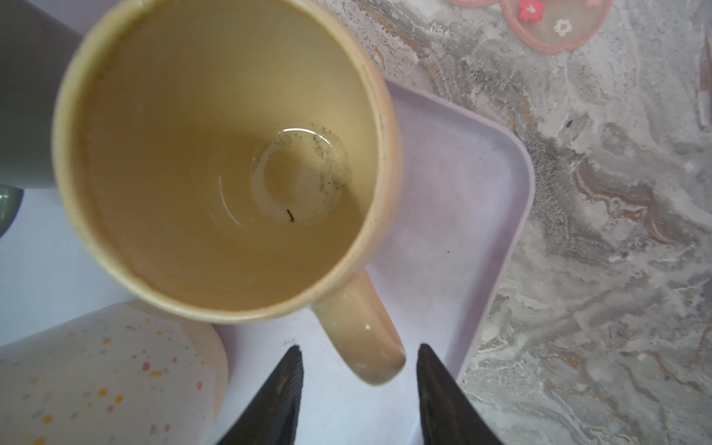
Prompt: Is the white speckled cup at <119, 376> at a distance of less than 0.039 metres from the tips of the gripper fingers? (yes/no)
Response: No

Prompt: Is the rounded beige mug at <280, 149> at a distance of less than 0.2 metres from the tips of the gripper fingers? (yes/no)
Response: Yes

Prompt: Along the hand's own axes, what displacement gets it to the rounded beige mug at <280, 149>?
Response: Left by 0.042 metres, then up by 0.056 metres, then forward by 0.082 metres

